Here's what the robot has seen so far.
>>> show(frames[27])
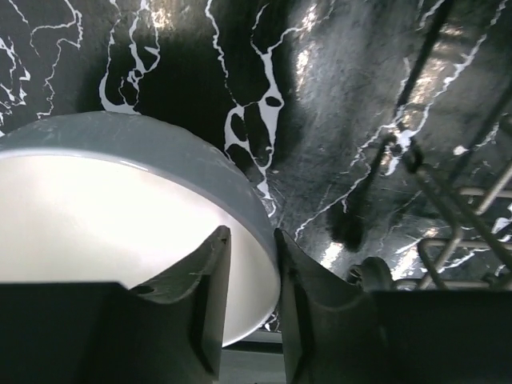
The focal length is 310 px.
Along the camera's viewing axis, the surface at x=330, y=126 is 14.5 centimetres out.
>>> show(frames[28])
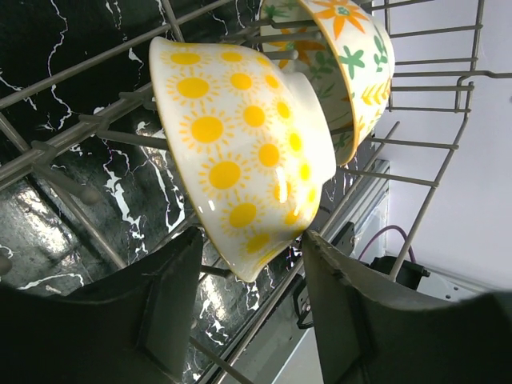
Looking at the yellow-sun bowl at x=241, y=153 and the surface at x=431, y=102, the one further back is the surface at x=431, y=102.
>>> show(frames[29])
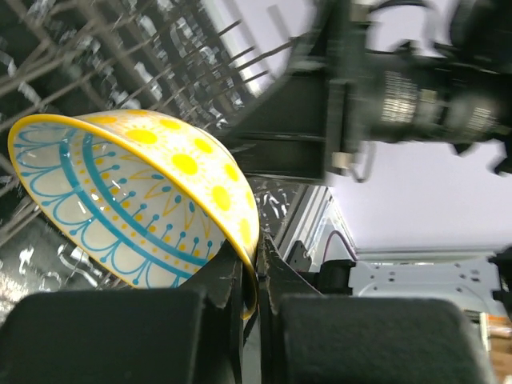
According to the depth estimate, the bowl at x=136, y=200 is 17.9 centimetres from the camera.
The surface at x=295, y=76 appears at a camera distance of 16.4 centimetres.
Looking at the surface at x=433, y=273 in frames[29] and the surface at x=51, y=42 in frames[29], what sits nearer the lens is the surface at x=51, y=42 in frames[29].
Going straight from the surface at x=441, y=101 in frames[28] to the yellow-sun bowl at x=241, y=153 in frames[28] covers 61.0 centimetres.
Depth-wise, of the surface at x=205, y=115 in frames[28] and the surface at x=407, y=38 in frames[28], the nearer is the surface at x=205, y=115 in frames[28].
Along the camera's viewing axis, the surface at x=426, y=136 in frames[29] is 20.3 centimetres out.
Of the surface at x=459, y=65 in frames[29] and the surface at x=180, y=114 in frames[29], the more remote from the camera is the surface at x=180, y=114 in frames[29].
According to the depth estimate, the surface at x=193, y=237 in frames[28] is 13.2 centimetres from the camera.
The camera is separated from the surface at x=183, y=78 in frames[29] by 47.1 centimetres.
